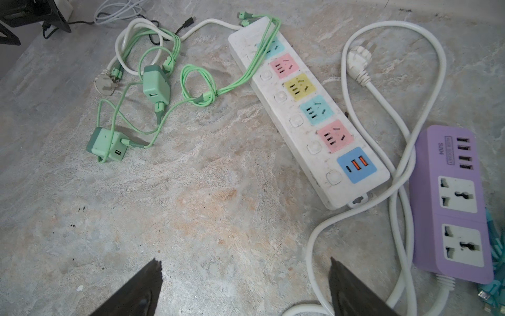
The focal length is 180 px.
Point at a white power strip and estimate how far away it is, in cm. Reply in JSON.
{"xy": [308, 114], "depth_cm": 24.3}
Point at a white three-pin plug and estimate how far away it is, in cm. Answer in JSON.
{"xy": [359, 61], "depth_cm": 26.4}
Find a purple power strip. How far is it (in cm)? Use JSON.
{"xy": [454, 202], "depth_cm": 19.4}
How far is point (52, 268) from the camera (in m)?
0.26
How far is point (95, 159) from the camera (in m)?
0.30
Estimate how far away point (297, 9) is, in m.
0.34
